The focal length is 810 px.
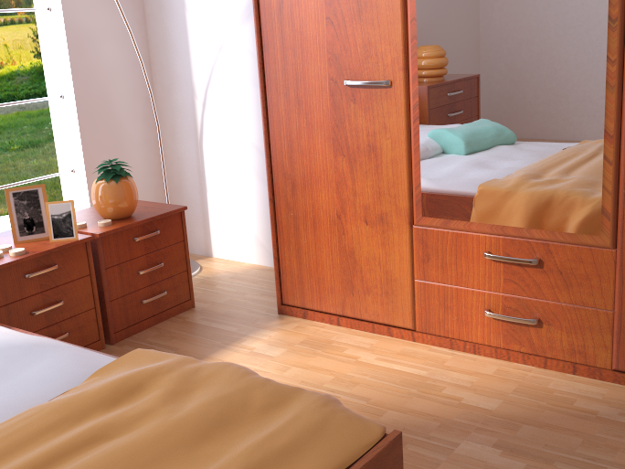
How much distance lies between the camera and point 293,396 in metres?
1.80

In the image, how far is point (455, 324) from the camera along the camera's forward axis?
274 centimetres

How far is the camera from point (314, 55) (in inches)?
110

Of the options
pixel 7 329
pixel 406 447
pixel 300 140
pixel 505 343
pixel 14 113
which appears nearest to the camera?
pixel 406 447

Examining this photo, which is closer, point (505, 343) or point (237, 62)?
point (505, 343)

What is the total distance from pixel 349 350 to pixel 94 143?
1.65m

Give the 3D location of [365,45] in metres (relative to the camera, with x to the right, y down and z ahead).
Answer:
(0.18, -0.62, 2.66)

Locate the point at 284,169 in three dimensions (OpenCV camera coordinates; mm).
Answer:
(-102, -240, 3005)

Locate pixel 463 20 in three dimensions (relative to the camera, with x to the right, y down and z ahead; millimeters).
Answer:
(457, -646, 2434)

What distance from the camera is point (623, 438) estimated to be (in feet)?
7.02

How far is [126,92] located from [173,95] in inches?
8.5

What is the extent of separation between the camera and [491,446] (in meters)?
2.15

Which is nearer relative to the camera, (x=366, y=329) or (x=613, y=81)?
(x=613, y=81)

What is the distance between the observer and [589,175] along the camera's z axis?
232 centimetres

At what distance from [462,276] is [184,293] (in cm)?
119

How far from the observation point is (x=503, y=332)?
104 inches

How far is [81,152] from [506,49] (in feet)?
6.79

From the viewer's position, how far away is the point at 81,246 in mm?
2860

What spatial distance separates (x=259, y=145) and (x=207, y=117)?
0.32 metres

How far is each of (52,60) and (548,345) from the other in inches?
96.5

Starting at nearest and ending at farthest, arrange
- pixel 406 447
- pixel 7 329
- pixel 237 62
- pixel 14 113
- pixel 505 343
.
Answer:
1. pixel 406 447
2. pixel 7 329
3. pixel 505 343
4. pixel 237 62
5. pixel 14 113

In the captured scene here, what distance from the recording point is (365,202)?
2.83 meters

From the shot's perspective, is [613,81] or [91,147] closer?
[613,81]
